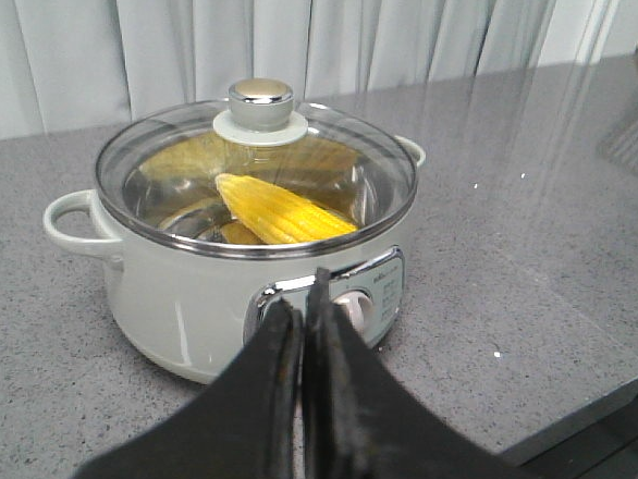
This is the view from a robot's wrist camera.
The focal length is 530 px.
**Question:** depth of the knob seen at (x=262, y=102)
In millimeters, please. Just the number.
**Answer:** 360

**Question:** Between the corn seen at (x=284, y=211) and the surface at (x=621, y=231), which is at greater depth?
**Answer:** surface at (x=621, y=231)

**Question:** ok so the surface at (x=210, y=467) and the surface at (x=70, y=263), which one is further away from the camera in this shot
**Answer:** surface at (x=70, y=263)

